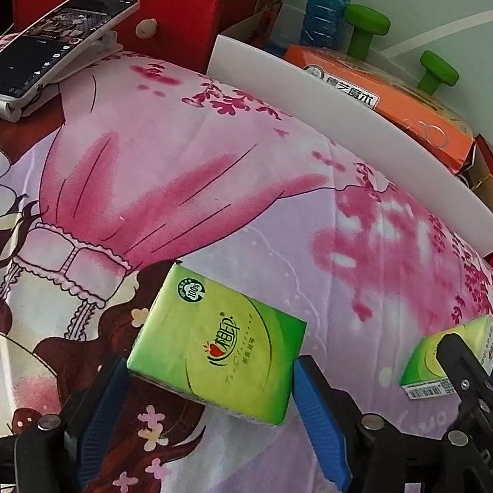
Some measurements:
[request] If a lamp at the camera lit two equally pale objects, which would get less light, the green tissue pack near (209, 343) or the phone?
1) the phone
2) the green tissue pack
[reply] 1
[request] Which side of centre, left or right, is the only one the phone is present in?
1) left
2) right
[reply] 1
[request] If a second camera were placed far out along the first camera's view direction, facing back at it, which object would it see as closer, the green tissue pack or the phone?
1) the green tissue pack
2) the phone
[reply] 2
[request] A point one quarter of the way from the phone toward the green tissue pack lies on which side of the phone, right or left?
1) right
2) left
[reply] 1
